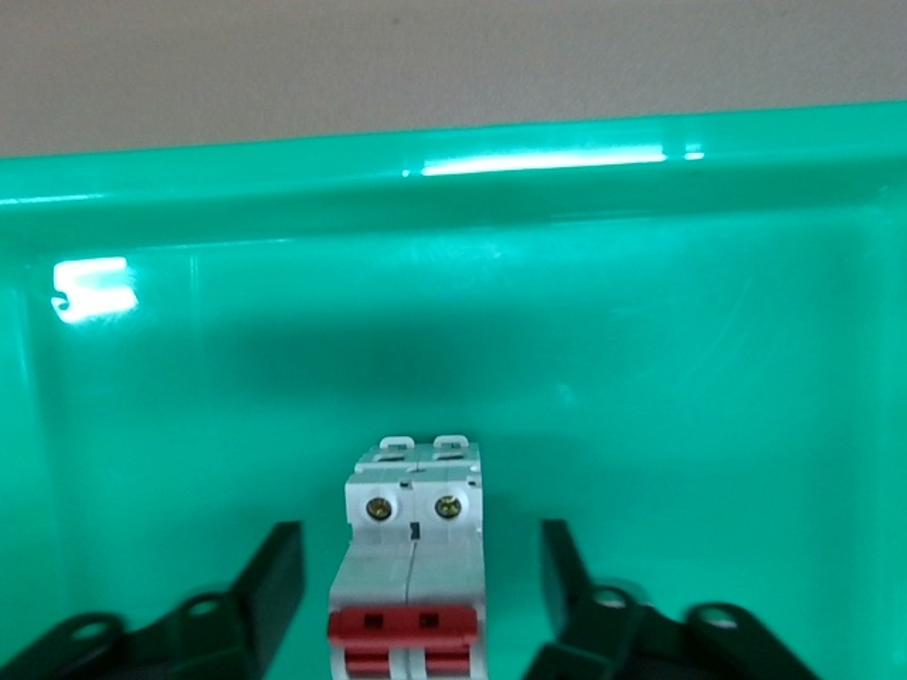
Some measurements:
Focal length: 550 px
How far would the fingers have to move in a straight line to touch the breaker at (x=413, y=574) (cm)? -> 3.5 centimetres
